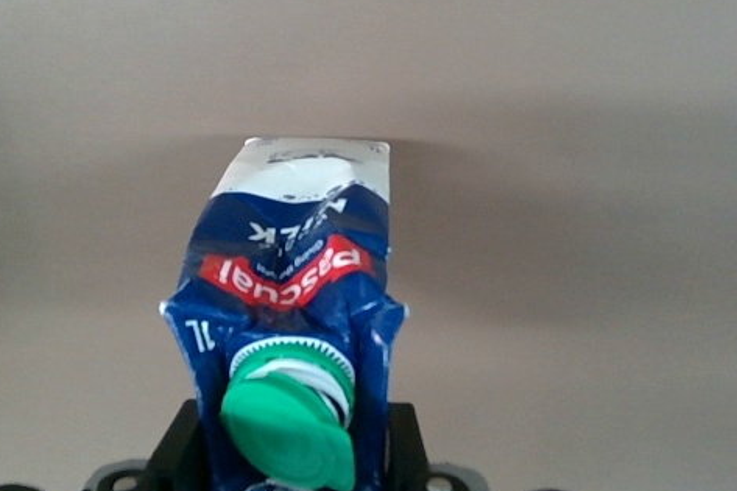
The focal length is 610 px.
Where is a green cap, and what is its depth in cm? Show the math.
Position in the image: (278, 418)
Edges: (287, 343), (287, 483)
Size in the image = 483 - 343 = 140 px
True size ≈ 3.4 cm
Distance = focal length * true size / size in the image = 610 * 3.4 / 140 = 14.8 cm
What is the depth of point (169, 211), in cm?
39.1
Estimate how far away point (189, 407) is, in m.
0.151
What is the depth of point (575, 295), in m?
0.394
